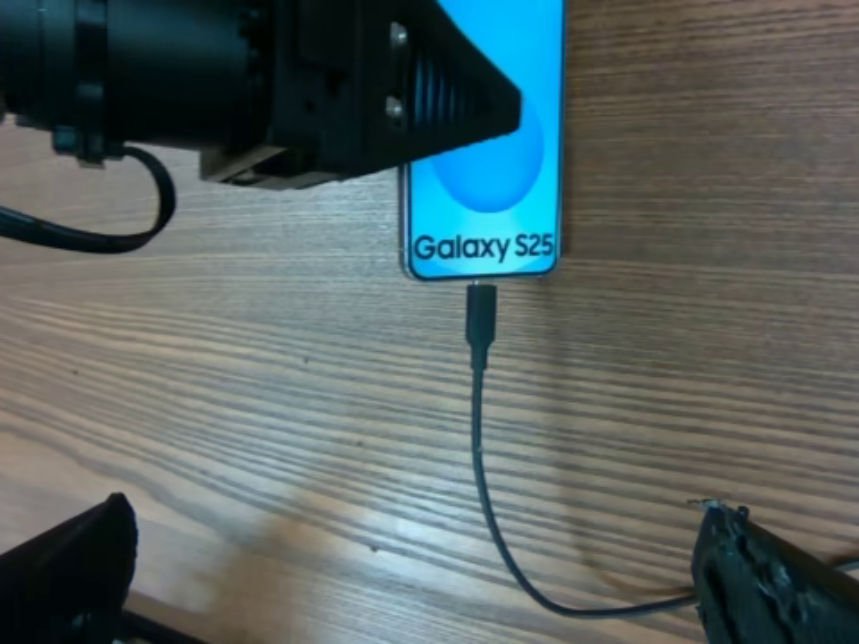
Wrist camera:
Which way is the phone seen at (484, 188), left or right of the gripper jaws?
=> The answer is right.
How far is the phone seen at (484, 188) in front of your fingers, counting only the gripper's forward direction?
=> About 0.162 metres along the axis.
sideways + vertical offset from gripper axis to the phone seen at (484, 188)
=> Move 0.026 metres right and 0.023 metres up.
